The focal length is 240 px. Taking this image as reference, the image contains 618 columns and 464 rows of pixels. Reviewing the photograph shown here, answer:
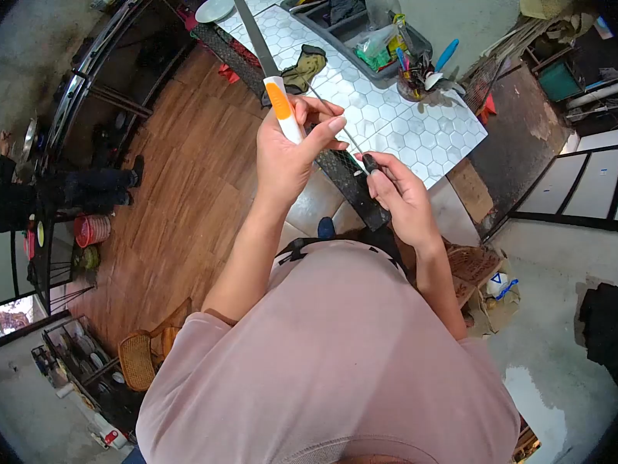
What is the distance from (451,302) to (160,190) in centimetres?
186.4

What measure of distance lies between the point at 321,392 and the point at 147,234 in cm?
188.3

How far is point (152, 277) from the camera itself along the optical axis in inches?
63.05

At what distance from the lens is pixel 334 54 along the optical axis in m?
0.655

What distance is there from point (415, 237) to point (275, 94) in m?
0.233

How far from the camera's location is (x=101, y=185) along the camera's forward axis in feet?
4.640

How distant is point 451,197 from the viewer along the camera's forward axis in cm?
129.1

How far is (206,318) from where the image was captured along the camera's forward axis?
1.003 feet

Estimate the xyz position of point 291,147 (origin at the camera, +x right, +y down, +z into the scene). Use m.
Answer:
(-0.018, -0.088, 0.236)

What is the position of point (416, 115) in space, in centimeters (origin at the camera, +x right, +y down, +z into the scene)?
(35.5, -37.8, 65.3)

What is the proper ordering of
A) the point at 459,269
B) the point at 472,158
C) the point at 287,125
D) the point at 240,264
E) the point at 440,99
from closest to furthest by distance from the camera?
the point at 287,125 < the point at 240,264 < the point at 440,99 < the point at 459,269 < the point at 472,158

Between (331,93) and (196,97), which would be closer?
(331,93)

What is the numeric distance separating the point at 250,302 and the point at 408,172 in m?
0.288

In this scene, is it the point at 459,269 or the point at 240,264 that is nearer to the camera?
the point at 240,264

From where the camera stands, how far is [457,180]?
50.26 inches

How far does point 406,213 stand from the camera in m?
0.270

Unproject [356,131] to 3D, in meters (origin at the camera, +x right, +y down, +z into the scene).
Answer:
(0.152, -0.317, 0.690)

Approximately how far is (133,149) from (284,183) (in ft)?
6.327

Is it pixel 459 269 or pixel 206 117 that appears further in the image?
pixel 206 117

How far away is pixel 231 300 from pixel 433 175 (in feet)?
2.216

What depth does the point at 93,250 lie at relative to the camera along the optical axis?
1529 mm

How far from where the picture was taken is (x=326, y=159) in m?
0.710

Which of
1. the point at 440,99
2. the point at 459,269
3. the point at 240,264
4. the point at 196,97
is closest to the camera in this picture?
the point at 240,264
